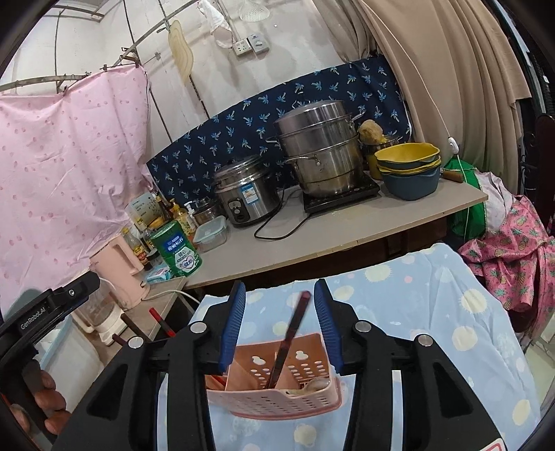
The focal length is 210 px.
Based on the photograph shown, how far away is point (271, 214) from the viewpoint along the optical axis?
0.907 metres

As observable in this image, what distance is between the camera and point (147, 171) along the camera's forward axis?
1084mm

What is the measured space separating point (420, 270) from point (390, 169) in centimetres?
33.8

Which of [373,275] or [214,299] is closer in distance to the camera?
[373,275]

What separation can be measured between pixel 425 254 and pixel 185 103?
52.09 inches

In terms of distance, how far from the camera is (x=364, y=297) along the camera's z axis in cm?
40.0

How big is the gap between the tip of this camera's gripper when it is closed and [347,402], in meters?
0.255

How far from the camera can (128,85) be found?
2.569ft

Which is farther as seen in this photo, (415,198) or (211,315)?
(415,198)

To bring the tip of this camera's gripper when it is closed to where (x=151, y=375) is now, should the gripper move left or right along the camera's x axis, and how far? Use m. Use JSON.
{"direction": "left", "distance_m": 0.050}

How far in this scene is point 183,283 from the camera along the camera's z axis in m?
0.657

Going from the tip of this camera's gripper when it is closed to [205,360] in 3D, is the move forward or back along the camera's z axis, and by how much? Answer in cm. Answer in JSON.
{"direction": "back", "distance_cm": 6.6}

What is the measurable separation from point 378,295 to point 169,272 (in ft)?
2.272

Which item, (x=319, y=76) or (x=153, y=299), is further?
(x=319, y=76)

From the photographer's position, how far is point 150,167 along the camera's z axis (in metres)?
1.087

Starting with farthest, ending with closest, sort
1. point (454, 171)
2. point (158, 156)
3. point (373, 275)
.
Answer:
point (158, 156), point (454, 171), point (373, 275)

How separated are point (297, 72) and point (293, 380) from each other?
4.052 ft

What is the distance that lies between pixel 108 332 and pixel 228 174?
73.5 cm

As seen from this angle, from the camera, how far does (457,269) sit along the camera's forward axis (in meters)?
0.340

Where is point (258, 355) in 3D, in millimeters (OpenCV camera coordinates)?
(-27, 156, 243)

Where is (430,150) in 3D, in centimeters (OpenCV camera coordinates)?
(51.1, -27.9, 55.1)

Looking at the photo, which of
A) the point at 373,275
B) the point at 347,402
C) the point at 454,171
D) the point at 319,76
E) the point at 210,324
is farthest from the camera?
the point at 319,76

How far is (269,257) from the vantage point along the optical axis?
0.635 m

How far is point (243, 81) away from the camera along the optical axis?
93.0 centimetres

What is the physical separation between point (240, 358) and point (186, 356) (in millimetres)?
227

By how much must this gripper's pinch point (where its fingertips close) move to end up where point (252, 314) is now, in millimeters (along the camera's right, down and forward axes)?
(-64, 152, 344)

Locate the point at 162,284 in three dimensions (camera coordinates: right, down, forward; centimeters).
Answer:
(-42.1, 18.6, 67.9)
